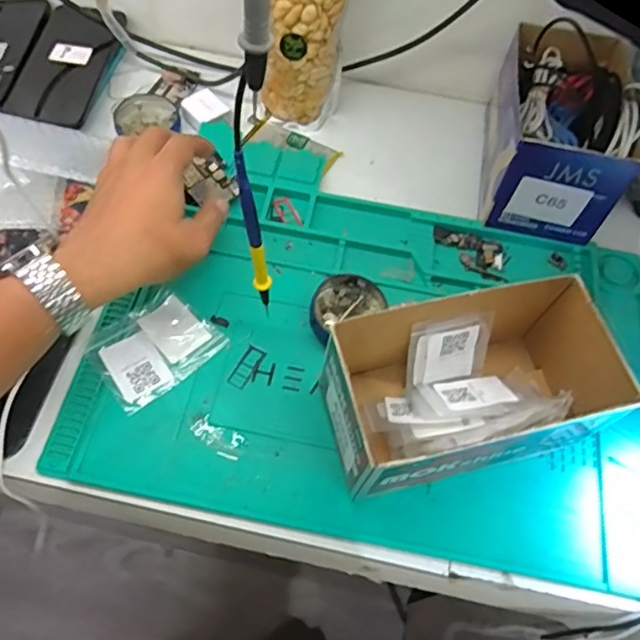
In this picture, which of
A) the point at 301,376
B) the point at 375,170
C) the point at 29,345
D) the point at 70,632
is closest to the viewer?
the point at 29,345

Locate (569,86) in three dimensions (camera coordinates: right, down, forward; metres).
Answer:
(0.214, -0.200, 0.505)

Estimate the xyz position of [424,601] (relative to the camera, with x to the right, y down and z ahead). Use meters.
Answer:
(0.197, 0.531, 1.053)

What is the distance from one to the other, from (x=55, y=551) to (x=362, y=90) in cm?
98.8

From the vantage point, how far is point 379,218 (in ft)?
1.751

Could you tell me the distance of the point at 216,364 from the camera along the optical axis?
0.444 metres

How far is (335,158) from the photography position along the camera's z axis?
0.571 metres

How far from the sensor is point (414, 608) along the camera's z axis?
1.053 m

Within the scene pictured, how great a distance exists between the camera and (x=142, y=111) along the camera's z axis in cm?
57.5

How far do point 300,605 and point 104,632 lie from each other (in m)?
0.359

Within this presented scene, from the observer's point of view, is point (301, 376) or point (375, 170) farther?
point (375, 170)

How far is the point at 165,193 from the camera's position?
402 millimetres

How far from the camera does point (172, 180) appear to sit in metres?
0.410

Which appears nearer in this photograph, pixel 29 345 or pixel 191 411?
pixel 29 345

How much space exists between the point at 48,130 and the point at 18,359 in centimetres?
25.5

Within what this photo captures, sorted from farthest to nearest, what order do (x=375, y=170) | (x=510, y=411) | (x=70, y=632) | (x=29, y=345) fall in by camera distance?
(x=70, y=632)
(x=375, y=170)
(x=510, y=411)
(x=29, y=345)

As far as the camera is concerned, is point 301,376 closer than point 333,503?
No

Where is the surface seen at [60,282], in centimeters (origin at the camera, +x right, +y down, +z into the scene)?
(-16.6, -2.4, 36.1)

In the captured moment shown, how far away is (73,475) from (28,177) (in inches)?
10.00

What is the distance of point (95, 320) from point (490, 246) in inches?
13.88

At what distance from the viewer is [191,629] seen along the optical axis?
1023mm

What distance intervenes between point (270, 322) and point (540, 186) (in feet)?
0.822

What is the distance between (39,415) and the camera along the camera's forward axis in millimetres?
412
